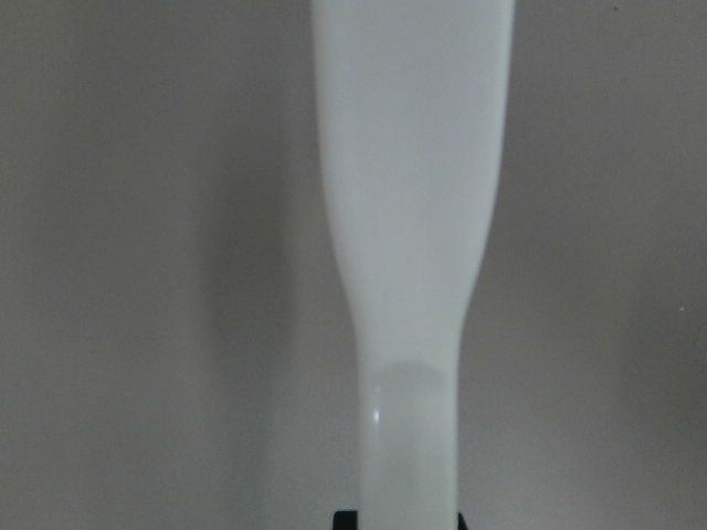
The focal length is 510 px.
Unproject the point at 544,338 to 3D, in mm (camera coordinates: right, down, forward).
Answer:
(130, 51, 350)

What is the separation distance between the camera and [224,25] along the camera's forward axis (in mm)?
296

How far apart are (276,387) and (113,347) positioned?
10.9cm

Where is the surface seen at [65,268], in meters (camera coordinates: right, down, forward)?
(-0.182, 0.003, 0.321)

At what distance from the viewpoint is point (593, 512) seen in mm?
382

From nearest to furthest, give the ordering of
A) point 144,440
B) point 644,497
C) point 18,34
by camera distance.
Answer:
point 18,34
point 144,440
point 644,497

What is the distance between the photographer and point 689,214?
33.8 centimetres

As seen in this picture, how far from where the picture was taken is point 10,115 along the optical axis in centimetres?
29.9

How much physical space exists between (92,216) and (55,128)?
0.055 m

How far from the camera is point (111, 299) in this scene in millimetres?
326

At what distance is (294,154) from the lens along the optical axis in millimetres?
314

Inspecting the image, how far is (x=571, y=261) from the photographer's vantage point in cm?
34.0

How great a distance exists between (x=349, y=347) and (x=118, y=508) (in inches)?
7.87

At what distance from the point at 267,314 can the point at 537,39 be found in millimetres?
239

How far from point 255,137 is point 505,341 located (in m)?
0.212

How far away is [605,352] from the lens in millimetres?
355

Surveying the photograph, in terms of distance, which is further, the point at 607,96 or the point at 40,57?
the point at 607,96

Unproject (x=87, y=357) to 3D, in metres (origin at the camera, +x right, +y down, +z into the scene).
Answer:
(-0.175, 0.061, 0.334)

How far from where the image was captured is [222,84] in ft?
0.993

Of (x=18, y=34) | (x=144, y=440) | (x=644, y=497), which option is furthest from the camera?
(x=644, y=497)

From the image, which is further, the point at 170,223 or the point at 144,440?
the point at 144,440

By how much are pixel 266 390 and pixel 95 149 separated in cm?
18.6
